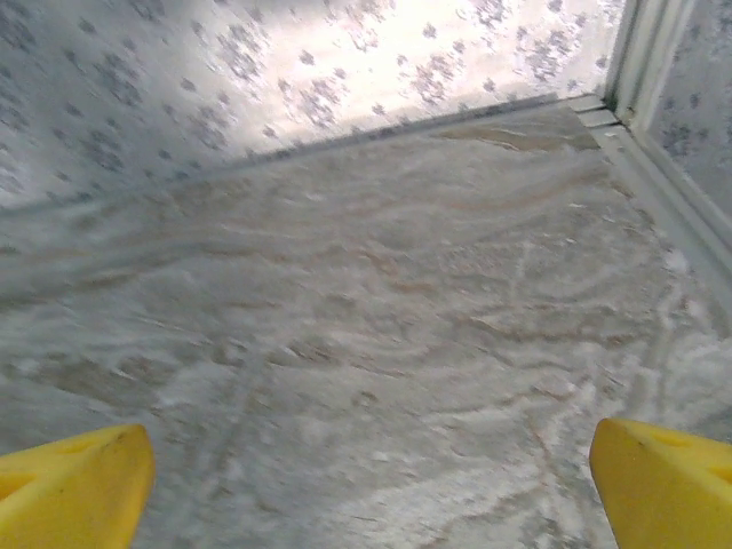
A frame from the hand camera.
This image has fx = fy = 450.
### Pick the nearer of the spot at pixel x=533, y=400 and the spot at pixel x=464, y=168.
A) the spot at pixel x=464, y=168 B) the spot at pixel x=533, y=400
B

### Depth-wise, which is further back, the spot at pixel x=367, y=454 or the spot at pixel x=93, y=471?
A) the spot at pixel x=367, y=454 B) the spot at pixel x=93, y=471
A

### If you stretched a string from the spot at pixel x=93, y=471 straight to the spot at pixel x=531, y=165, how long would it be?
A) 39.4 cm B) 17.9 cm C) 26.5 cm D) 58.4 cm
A

